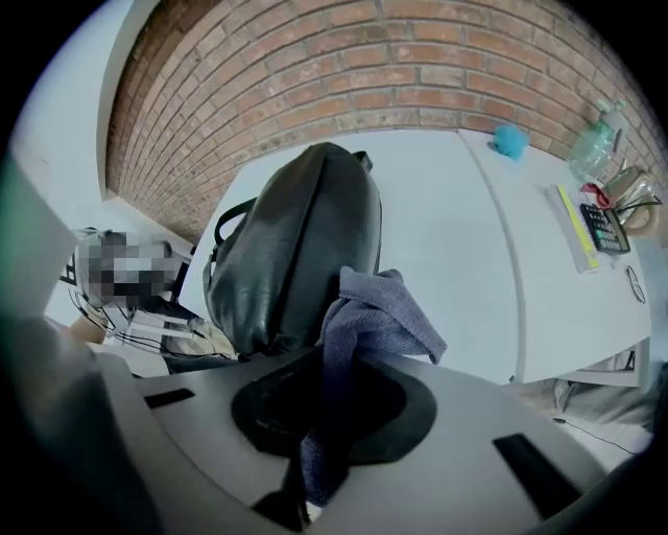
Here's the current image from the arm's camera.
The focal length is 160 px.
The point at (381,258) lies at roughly 23.7 centimetres from the camera.
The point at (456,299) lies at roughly 18.3 centimetres from the camera.
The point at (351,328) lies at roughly 9.3 centimetres from the camera.
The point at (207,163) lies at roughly 55.0 centimetres from the camera.
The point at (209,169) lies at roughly 58.6 centimetres from the camera.
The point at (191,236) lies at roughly 144.0 centimetres from the camera.
